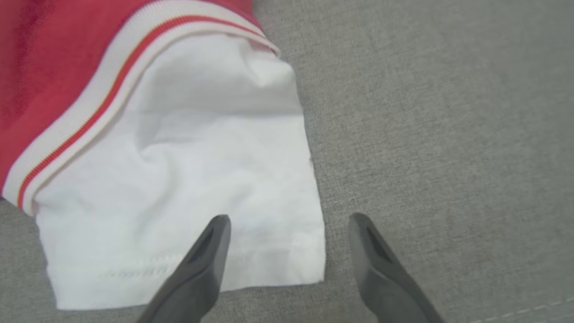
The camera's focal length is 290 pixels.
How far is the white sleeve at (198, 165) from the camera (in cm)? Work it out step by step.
Actual size ≈ 11.1 cm
Edge pixels: (45, 185), (309, 152)
Size in pixels = √((309 - 45)² + (185 - 152)²) = 266 px
Distance = focal length × actual size / size in pixels = 290 × 11.1 / 266 = 12.1 cm
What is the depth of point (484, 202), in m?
0.113
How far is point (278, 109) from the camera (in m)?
0.121
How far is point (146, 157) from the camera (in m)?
0.123
